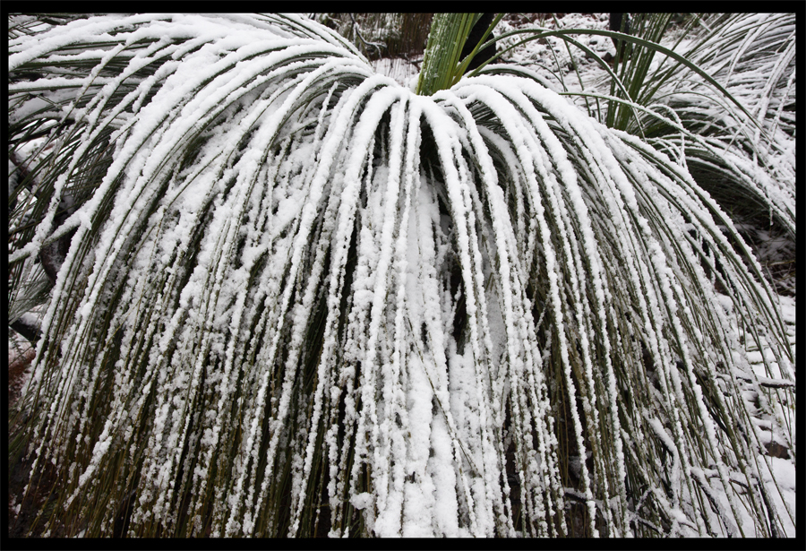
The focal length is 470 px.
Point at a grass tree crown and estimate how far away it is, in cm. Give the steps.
Position in the image: (369, 299)
Opposite edges: (20, 208), (788, 374)
Size in pixels = √((788 - 20)² + (374 - 208)²) = 786 px
Actual size ≈ 150.0 cm
Distance = focal length × actual size / size in pixels = 470 × 150.0 / 786 = 89.7 cm
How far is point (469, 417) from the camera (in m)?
0.842
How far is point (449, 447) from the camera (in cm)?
78.5
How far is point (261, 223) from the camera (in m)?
0.889
